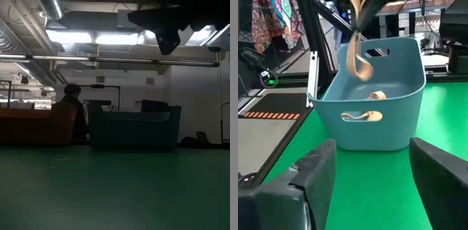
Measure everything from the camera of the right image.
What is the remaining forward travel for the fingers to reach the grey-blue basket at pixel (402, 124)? About 7.6 in.
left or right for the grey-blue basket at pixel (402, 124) Right.
